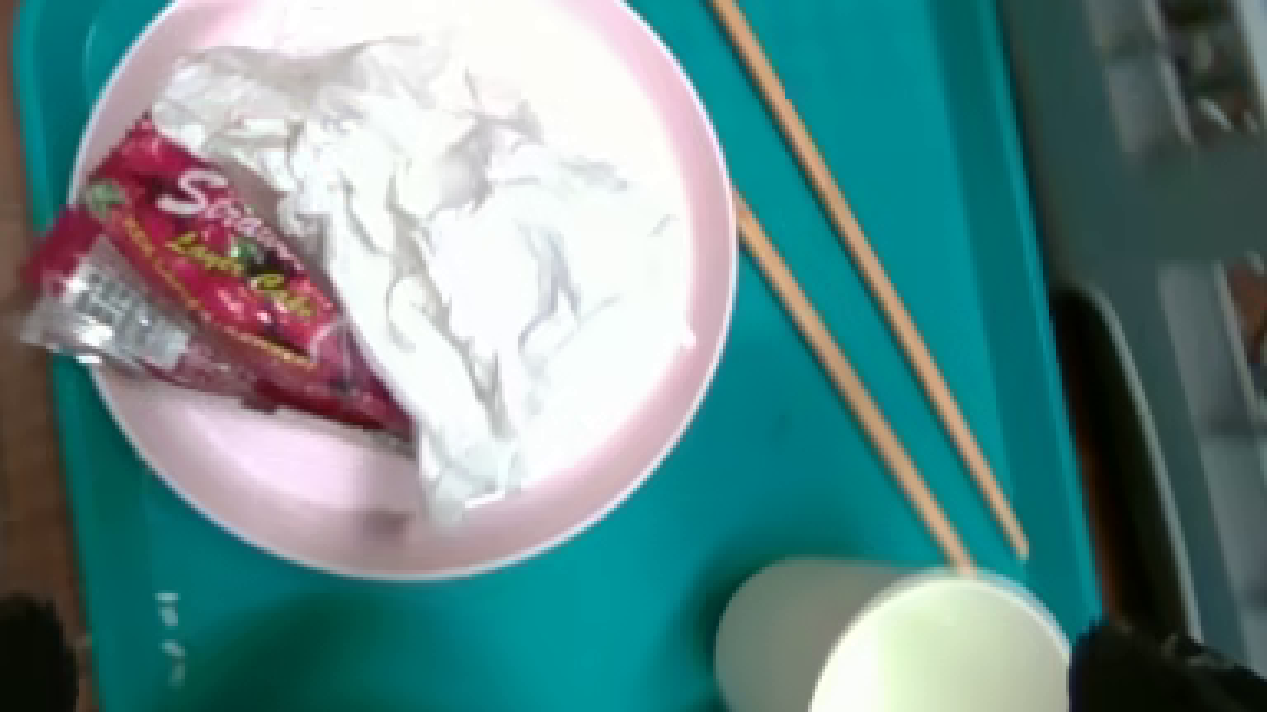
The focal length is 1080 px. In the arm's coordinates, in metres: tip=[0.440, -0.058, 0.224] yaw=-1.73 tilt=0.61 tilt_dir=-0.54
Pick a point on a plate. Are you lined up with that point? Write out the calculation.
Plate: pixel (292, 482)
Spot straight below the gripper: (379, 467)
Gap right in the image ≈ -0.024 m
Gap up in the image ≈ -0.005 m
Image right, in the arm's axes = (cos(yaw), sin(yaw)) = (cos(-1.73), sin(-1.73)) = (-0.159, -0.987)
Image up, in the arm's axes = (-sin(yaw), cos(yaw)) = (0.987, -0.159)
Move = gap right · image right + gap up · image up = -0.024 · (-0.159, -0.987) + (-0.005) · (0.987, -0.159) = (-0.001, 0.024) m
Goal = tip + move = (0.440, -0.058) + (-0.001, 0.024) = (0.439, -0.034) m
Length of the move = √((-0.001)² + 0.024²) = 0.024 m
Lined up (within 0.02 m)? 0.024 ≥ 0.02, so no
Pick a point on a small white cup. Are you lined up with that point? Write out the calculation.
Small white cup: pixel (892, 670)
Spot straight below the gripper: (379, 467)
Gap right in the image ≈ 0.121 m
Gap up in the image ≈ -0.045 m
Image right, in the arm's axes = (cos(yaw), sin(yaw)) = (cos(-1.73), sin(-1.73)) = (-0.159, -0.987)
Image up, in the arm's axes = (-sin(yaw), cos(yaw)) = (0.987, -0.159)
Move = gap right · image right + gap up · image up = 0.121 · (-0.159, -0.987) + (-0.045) · (0.987, -0.159) = (-0.064, -0.112) m
Goal = tip + move = (0.440, -0.058) + (-0.064, -0.112) = (0.376, -0.170) m
Length of the move = √((-0.064)² + (-0.112)²) = 0.129 m
Lined up (within 0.02 m)? 0.129 ≥ 0.02, so no
